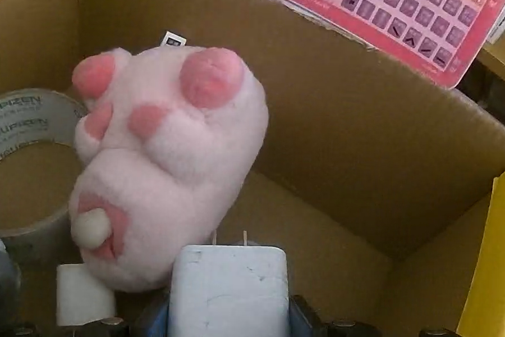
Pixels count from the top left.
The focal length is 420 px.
1. If the robot clears objects from left to right in the image, which does it pick first, the grey tape roll at pixel (16, 129) or the white charger plug at pixel (229, 309)?
[A] the grey tape roll
[B] the white charger plug
A
2. Tap the small white cylinder at pixel (83, 295) on its left side, camera view. Does the small white cylinder at pixel (83, 295) end up closer or farther, relative to the pink plush paw at pixel (173, 157)?
[A] closer
[B] farther
A
3. Sweeping a vertical line from the image's left edge toward its right, would it reach the pink plush paw at pixel (173, 157) before the grey tape roll at pixel (16, 129)?
[A] yes
[B] no
B
4. If this were one lens of a stereo pair, which would show the smaller disparity between left and right images: the white charger plug at pixel (229, 309) or the grey tape roll at pixel (16, 129)?
[A] the white charger plug
[B] the grey tape roll
B
5. If a second camera were placed far out along the first camera's view direction, facing back at it, which object would it see as closer, the pink plush paw at pixel (173, 157) or the grey tape roll at pixel (16, 129)?
[A] the grey tape roll
[B] the pink plush paw
A
6. If a gripper meant to grasp the leftmost of the small white cylinder at pixel (83, 295) or the white charger plug at pixel (229, 309) in the image slipped onto the other one, which did it end up grasping?
[A] the small white cylinder
[B] the white charger plug
B
